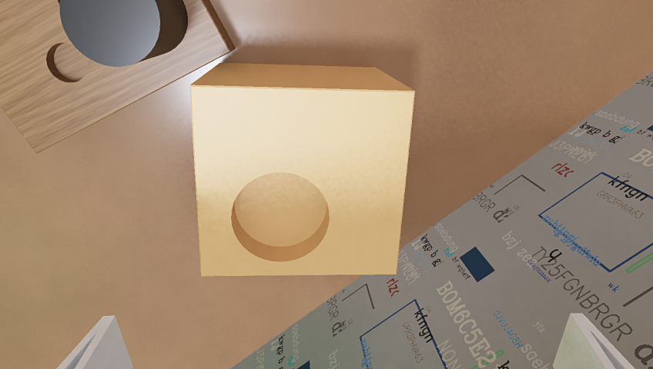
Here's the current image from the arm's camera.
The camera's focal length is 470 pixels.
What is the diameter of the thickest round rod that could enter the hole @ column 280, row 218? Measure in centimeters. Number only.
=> 3
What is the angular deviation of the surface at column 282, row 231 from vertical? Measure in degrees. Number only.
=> 90
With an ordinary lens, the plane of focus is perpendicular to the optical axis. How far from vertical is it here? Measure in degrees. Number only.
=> 69
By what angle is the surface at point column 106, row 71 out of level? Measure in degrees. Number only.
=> 0
